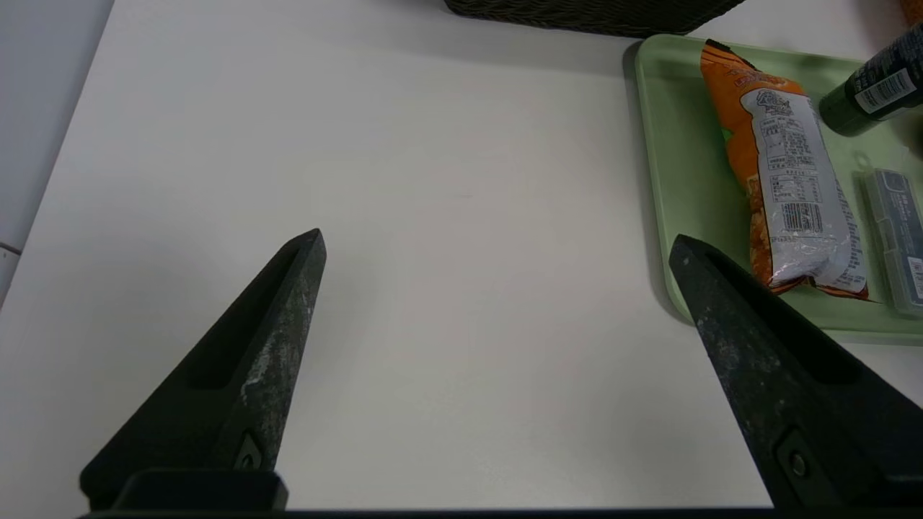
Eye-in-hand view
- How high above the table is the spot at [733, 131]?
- approximately 27 mm
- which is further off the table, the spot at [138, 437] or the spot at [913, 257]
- the spot at [138, 437]
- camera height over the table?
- approximately 300 mm
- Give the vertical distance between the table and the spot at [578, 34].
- approximately 0 mm
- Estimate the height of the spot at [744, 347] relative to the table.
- approximately 214 mm
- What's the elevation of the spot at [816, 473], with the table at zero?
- approximately 227 mm
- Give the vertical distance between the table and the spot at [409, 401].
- approximately 0 mm
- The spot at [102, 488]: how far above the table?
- approximately 226 mm
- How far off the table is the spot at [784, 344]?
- approximately 222 mm
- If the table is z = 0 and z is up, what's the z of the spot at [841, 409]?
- approximately 233 mm
